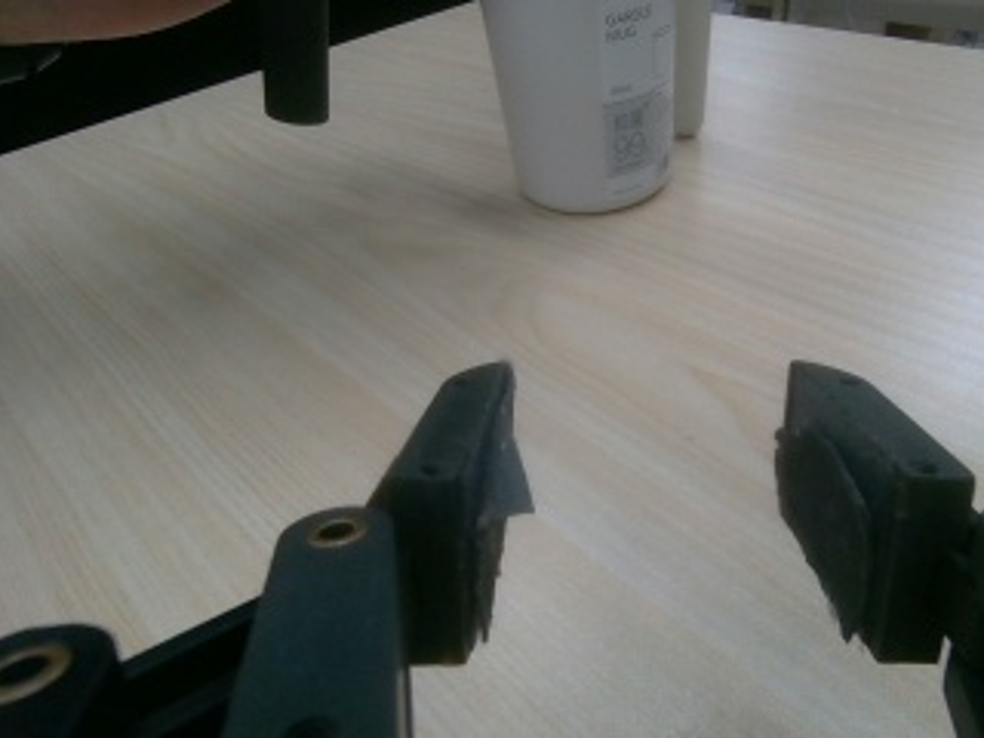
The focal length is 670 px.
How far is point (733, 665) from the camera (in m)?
0.138
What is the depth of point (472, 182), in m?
0.316
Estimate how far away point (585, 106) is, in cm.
24.6
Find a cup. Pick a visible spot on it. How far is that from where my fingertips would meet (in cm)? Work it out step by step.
Where the fingertips would meet: pixel (642, 408), depth ≈ 11.2 cm
Cup: pixel (585, 106), depth ≈ 24.6 cm
Ahead = object depth − fingertip depth = 24.6 − 11.2 = 13.4 cm
Right of the fingertips ≈ -1.0 cm
Down from the fingertips ≈ -10.3 cm
Distance = √(ahead² + right² + down²) = √(13.4² + (-1.0)² + (-10.3)²) = 16.9 cm
